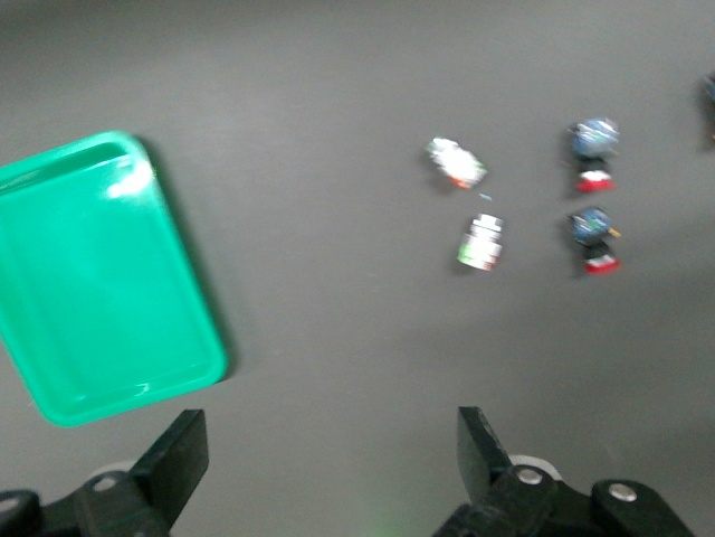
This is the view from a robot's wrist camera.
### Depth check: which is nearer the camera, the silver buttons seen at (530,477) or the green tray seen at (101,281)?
The silver buttons

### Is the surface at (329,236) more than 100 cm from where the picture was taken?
No

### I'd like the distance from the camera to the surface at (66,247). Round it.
55 cm

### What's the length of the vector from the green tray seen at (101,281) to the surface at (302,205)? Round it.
28 cm

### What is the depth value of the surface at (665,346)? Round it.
57 cm

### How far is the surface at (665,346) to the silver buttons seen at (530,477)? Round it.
59 cm

